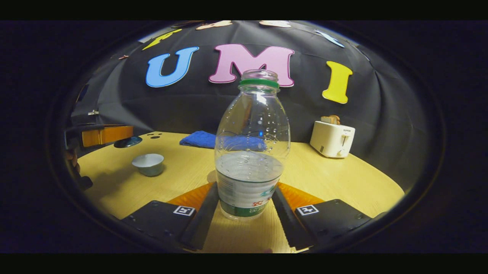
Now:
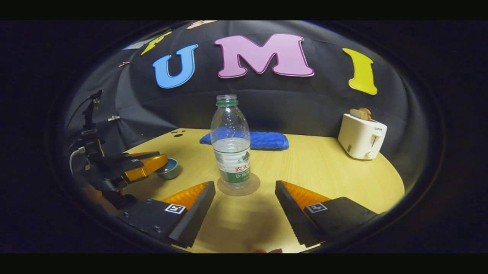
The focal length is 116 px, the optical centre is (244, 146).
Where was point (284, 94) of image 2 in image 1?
hidden
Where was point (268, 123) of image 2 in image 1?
hidden
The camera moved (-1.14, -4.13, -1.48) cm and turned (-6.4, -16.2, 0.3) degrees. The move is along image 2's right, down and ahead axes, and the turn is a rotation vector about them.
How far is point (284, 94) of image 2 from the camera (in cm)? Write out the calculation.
Same point in image 1: hidden, so can't triangulate
Depth ~ 41.1 cm
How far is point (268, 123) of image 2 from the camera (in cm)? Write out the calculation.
Same point in image 1: hidden, so can't triangulate
Depth ~ 52.7 cm
